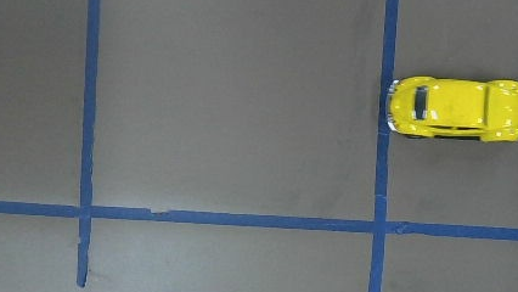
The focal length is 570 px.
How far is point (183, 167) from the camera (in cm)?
47.0
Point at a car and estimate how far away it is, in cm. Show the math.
Location: (427, 106)
Endpoints: (456, 138), (459, 80)
Apparent size = √((459 − 456)² + (138 − 80)²) = 58 px
Real size ≈ 4.4 cm
Distance from the camera = focal length × real size / apparent size = 570 × 4.4 / 58 = 43.2 cm
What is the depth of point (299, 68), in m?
0.464
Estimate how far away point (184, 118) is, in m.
0.468
